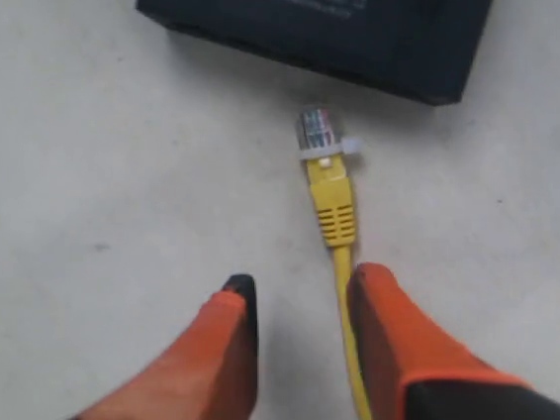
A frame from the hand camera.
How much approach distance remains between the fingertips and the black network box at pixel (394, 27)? approx. 15 mm
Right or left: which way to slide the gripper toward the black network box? right
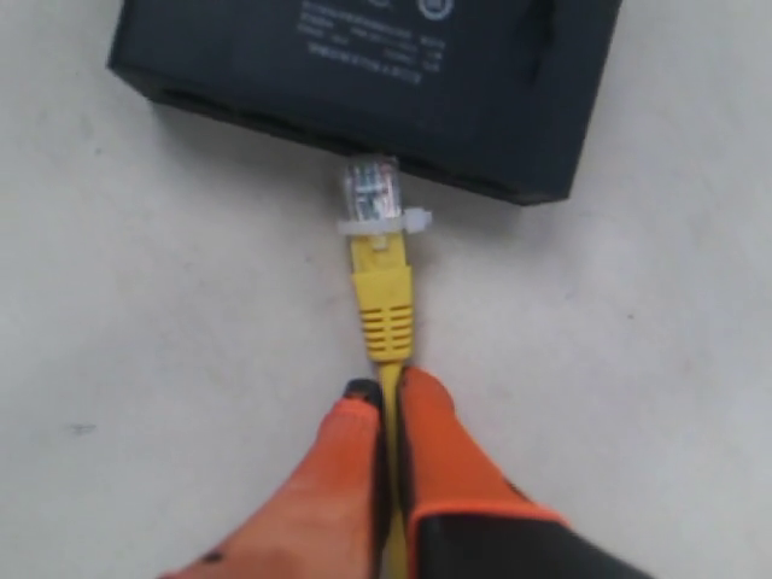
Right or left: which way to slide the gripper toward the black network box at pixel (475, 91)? right
